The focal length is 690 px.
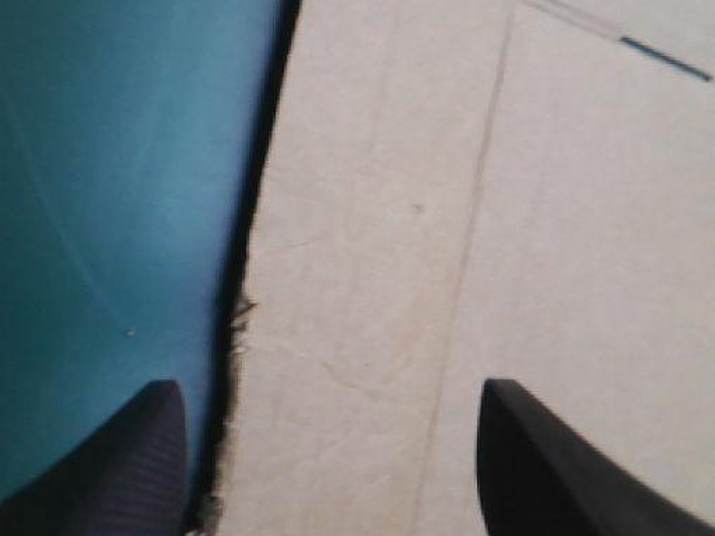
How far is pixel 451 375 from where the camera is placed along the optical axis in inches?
11.81

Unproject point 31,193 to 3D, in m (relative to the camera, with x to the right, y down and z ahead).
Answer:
(-0.112, -0.026, 0.235)

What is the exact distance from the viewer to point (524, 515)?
0.324 ft

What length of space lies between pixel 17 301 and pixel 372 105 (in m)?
0.15

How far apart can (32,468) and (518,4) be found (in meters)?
0.27

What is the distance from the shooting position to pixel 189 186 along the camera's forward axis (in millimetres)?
255

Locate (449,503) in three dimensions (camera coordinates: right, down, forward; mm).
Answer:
(39, 101, 303)

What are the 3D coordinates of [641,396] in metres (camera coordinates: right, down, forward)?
(0.135, 0.061, 0.339)

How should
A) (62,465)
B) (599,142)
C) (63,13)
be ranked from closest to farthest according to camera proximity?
(62,465), (63,13), (599,142)

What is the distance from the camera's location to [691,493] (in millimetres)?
352

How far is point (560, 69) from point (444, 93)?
0.197 ft

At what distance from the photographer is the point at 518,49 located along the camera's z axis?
0.30m

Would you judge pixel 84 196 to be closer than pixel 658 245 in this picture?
Yes

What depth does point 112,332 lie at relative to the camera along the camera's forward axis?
24.8 centimetres

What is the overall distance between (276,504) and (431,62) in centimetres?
18.9

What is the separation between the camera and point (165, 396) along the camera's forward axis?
0.11 meters

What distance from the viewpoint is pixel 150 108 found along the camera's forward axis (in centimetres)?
24.8

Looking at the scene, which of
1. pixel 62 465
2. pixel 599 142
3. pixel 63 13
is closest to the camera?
pixel 62 465

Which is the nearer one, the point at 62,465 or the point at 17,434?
the point at 62,465

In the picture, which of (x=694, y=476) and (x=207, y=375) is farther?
(x=694, y=476)

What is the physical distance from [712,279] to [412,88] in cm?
18.4

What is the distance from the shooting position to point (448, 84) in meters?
0.29

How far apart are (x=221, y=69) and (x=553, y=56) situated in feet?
0.49
